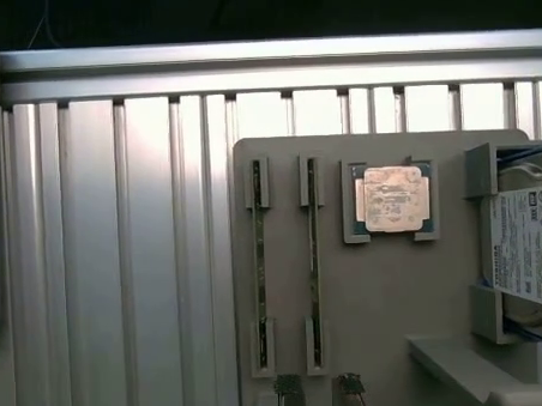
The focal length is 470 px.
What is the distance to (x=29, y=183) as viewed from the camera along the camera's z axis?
1.115ft

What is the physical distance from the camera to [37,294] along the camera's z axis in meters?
0.335

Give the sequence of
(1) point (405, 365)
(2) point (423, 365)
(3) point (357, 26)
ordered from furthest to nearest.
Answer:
(3) point (357, 26)
(1) point (405, 365)
(2) point (423, 365)

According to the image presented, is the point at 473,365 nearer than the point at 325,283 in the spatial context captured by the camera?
Yes

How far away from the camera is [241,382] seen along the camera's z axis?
32.6 cm

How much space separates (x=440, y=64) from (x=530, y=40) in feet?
0.222

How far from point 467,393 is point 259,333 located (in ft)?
0.437

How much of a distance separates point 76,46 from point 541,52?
1.123 m

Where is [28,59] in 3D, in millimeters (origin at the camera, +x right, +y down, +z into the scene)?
(-172, -102, 342)

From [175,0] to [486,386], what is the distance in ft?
3.817

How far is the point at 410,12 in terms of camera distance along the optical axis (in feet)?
3.793

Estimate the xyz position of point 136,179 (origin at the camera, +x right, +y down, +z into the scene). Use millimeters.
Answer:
(-95, -17, 339)

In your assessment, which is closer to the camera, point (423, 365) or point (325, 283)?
point (423, 365)

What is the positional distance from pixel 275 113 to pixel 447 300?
179 mm

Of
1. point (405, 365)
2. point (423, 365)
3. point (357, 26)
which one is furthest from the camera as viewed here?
point (357, 26)

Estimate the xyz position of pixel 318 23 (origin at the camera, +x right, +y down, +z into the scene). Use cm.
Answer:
(11.5, -43.1, 114.9)

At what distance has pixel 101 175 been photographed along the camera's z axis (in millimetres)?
339

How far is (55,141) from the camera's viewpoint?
1.119 feet

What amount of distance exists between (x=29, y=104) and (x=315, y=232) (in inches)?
8.80

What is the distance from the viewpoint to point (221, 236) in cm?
33.5

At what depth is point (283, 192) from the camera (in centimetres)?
32.8

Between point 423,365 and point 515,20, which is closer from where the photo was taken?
point 423,365

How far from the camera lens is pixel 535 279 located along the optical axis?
248mm
